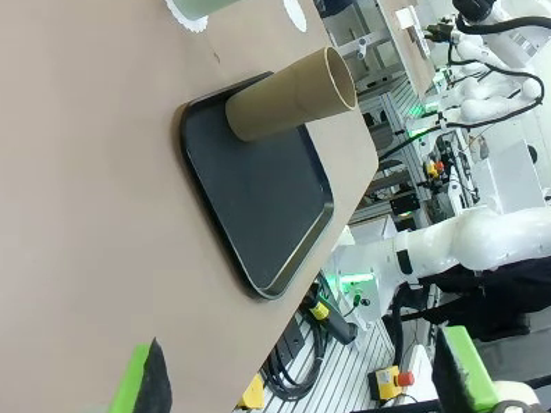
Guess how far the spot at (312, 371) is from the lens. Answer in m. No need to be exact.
Around 0.95 m
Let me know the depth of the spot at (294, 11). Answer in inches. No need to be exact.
Around 40 in
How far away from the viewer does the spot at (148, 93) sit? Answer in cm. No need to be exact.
Around 53 cm
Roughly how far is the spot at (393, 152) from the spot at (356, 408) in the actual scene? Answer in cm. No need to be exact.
Around 160 cm
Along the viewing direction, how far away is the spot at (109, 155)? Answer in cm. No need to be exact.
Around 46 cm
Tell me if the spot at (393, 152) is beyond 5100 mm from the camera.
No
